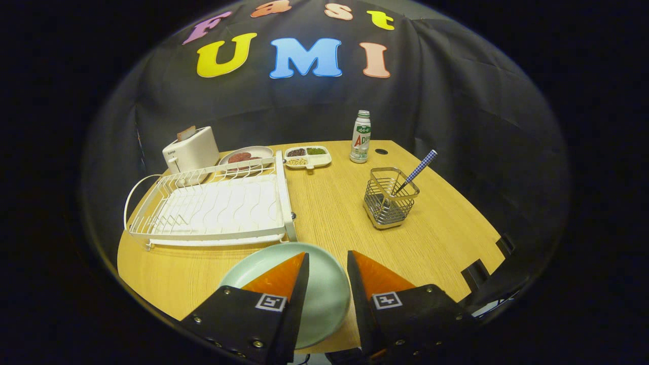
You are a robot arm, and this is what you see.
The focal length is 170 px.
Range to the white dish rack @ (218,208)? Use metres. 0.333
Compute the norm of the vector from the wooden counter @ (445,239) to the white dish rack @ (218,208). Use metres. 0.525
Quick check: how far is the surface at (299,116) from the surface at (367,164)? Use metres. 0.434
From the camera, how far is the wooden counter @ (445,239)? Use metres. 0.277
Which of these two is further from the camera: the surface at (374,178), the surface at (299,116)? surface at (299,116)
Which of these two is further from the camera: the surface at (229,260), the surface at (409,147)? surface at (409,147)
